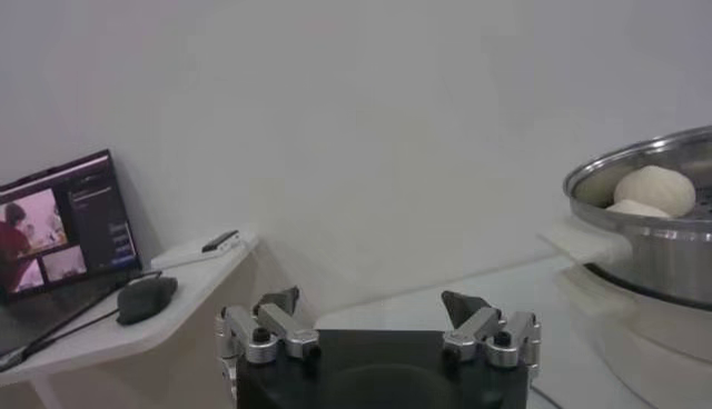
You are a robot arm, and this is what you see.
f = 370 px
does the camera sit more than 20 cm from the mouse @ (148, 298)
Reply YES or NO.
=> YES.
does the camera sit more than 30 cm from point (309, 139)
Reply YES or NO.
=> YES.
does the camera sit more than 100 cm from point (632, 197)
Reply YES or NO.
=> NO.
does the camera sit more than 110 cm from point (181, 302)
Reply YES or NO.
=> NO.
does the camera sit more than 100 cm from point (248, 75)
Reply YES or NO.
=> NO.
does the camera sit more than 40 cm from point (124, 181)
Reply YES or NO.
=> YES.
